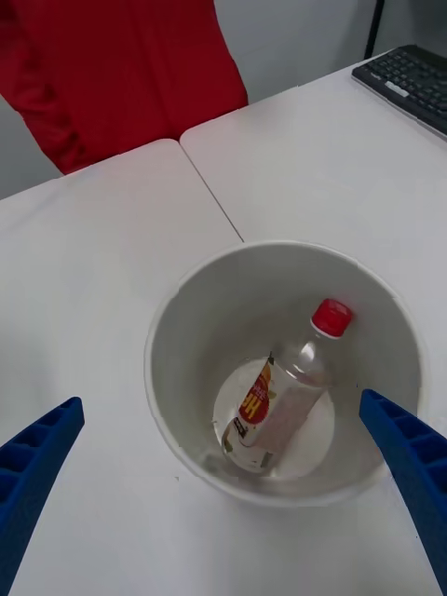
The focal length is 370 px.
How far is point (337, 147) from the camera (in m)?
0.697
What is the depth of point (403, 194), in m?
0.624
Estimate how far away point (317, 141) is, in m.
0.712
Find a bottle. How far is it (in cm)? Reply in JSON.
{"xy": [291, 382], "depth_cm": 33.9}
